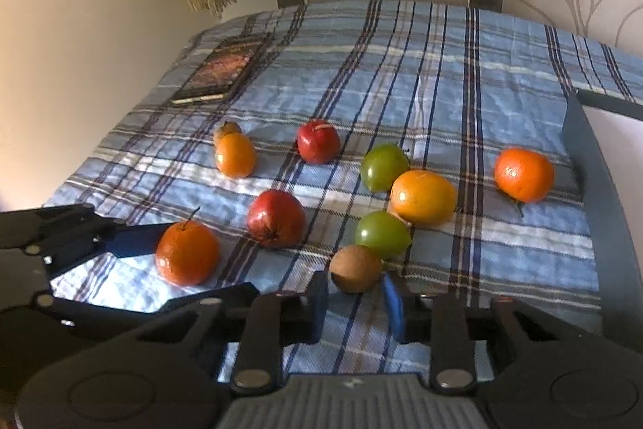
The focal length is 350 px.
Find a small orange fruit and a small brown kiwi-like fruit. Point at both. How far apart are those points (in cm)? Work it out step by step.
Small orange fruit: pixel (525, 174), depth ≈ 18.7 cm
Small brown kiwi-like fruit: pixel (354, 268), depth ≈ 16.2 cm
Offset in the image plane ≈ 11.2 cm
Depth offset = 18.7 − 16.2 = 2.5 cm
Total distance = √(offset in the image plane² + depth offset²) = √(11.2² + 2.5²) = 11.5 cm
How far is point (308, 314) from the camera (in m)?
0.091
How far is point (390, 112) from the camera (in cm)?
28.3
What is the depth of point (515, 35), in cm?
36.3
